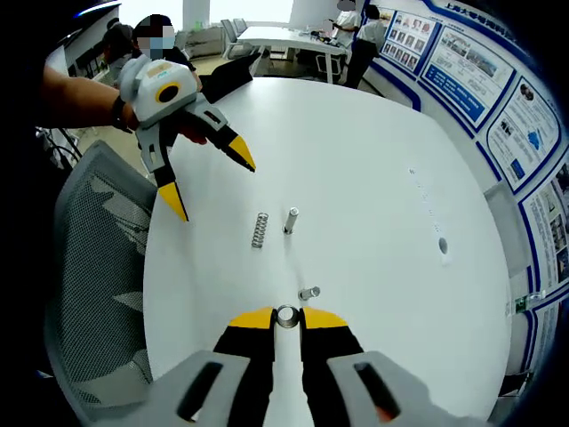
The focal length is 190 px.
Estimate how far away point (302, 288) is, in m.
0.251
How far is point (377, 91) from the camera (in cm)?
243.5
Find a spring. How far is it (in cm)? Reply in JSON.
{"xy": [263, 217], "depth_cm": 28.8}
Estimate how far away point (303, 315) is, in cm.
10.4
